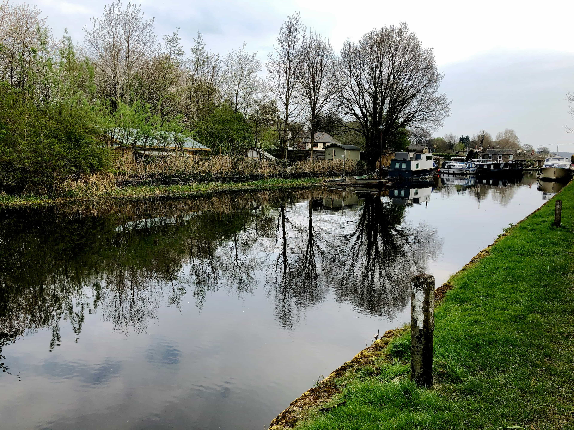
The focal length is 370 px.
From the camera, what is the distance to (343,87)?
3984 cm

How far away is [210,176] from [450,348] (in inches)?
972

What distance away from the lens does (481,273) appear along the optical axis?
762 cm

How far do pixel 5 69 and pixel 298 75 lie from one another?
23865mm

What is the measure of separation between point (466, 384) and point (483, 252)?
23.7ft

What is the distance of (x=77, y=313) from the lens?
6543mm

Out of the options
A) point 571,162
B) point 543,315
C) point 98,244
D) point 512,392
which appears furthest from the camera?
point 571,162

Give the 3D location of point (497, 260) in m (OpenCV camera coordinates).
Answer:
(4.79, 1.03, 8.44)

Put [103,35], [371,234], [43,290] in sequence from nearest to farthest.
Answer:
[43,290]
[371,234]
[103,35]

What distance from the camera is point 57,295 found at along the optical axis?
7.26m

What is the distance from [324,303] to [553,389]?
404 centimetres

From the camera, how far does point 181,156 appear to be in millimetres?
26406

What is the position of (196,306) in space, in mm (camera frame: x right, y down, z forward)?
(-1717, 1729, 7027)

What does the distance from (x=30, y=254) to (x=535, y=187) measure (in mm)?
41086

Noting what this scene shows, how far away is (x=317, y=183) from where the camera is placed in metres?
35.2

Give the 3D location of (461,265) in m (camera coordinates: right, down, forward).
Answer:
(4.52, 1.30, 9.59)

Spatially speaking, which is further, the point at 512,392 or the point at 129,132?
the point at 129,132

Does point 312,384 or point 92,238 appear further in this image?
point 92,238

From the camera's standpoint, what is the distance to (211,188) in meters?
26.4

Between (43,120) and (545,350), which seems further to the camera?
(43,120)

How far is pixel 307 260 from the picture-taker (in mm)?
10258

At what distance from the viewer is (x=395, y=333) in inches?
218

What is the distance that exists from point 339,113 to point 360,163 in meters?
6.47
